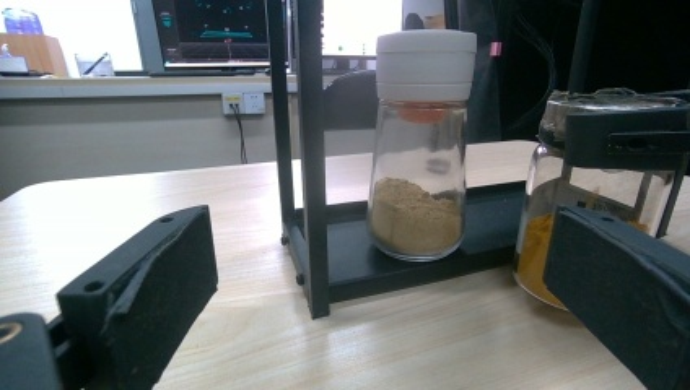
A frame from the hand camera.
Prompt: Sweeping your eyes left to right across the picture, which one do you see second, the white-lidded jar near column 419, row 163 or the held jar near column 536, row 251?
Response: the held jar

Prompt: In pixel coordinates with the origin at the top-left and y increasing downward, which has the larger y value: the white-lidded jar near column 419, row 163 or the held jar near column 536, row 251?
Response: the held jar

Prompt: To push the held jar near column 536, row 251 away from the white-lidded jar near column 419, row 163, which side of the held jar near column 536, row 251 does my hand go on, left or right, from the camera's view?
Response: left

